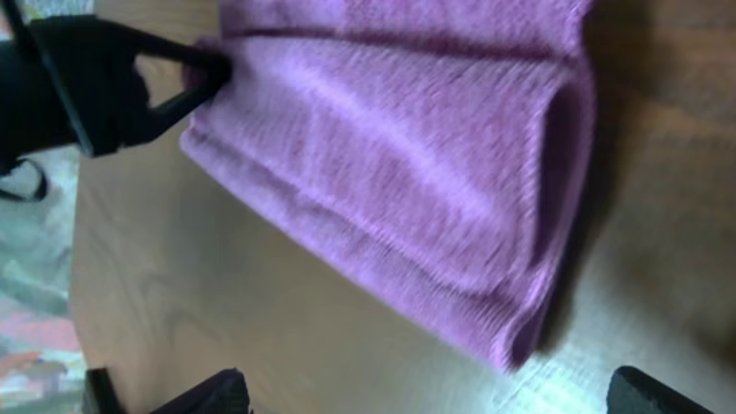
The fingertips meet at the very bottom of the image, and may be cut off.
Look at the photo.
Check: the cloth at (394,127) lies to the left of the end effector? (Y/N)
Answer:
Y
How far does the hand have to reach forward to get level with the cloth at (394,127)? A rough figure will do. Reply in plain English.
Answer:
The along-axis distance from the fingertips to the cloth at (394,127) works out to 0.10 m.
